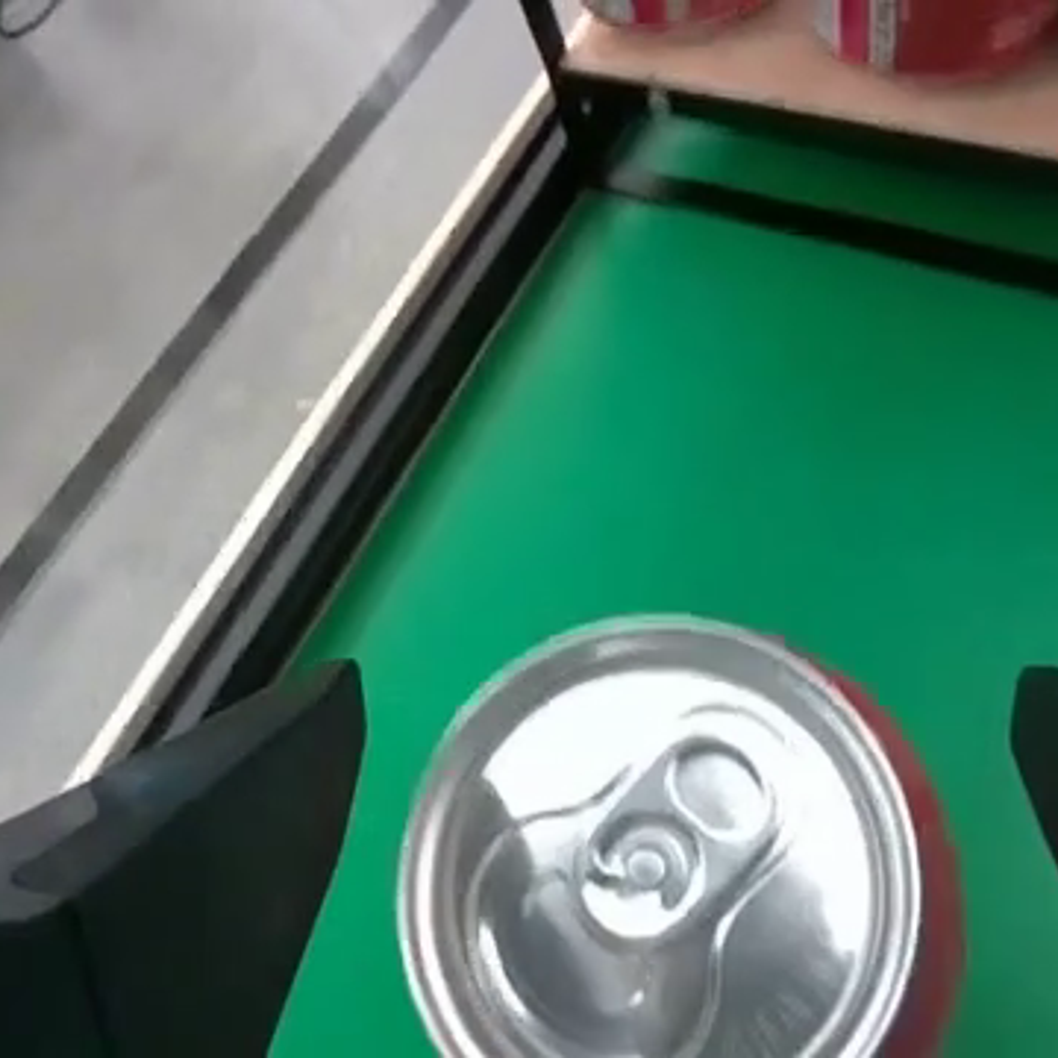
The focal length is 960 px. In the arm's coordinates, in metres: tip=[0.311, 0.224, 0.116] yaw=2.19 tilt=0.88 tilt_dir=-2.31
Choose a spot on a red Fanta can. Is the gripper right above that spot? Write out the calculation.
Red Fanta can: pixel (668, 853)
Going straight down, the gripper lands at: (726, 763)
Gap right in the picture ≈ -0.009 m
Gap up in the picture ≈ -0.012 m
Picture right, in the arm's axes = (cos(yaw), sin(yaw)) = (cos(2.19), sin(2.19)) = (-0.580, 0.814)
Picture up, in the arm's axes = (-sin(yaw), cos(yaw)) = (-0.814, -0.580)
Move = gap right × picture right + gap up × picture up = -0.009 × (-0.580, 0.814) + (-0.012) × (-0.814, -0.580) = (0.015, 0.000) m
New position = tip + move = (0.311, 0.224) + (0.015, 0.000) = (0.326, 0.224) m
Length of the move = √(0.015² + 0.000²) = 0.015 m
Lined up (within 0.02 m)? 0.015 < 0.02, so yes
